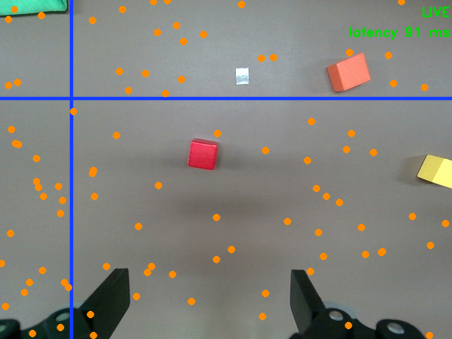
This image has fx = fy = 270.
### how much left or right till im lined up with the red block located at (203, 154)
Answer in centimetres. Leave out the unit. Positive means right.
-3.7

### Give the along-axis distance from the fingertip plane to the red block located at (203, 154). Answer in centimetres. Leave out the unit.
35.6

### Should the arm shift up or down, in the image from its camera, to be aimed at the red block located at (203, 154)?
up

